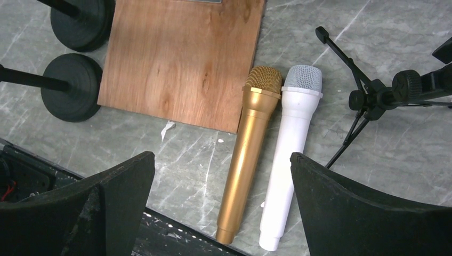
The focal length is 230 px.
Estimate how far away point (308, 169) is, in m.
0.114
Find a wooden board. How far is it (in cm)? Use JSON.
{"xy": [183, 42], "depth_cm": 32.8}
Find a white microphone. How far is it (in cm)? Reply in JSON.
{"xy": [301, 88], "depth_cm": 26.4}
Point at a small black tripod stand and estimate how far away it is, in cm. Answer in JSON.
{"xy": [376, 98], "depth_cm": 23.1}
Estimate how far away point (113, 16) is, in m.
0.356
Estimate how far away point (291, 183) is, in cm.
28.5
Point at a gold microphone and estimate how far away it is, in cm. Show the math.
Pixel: (261, 89)
Opposite edges: (233, 238), (266, 67)
Apparent span = sqrt((266 - 233)**2 + (238 - 67)**2) = 174 px
Physical span ~ 22.4 cm
Depth = focal length * physical span / apparent span = 230 * 22.4 / 174 = 29.6 cm
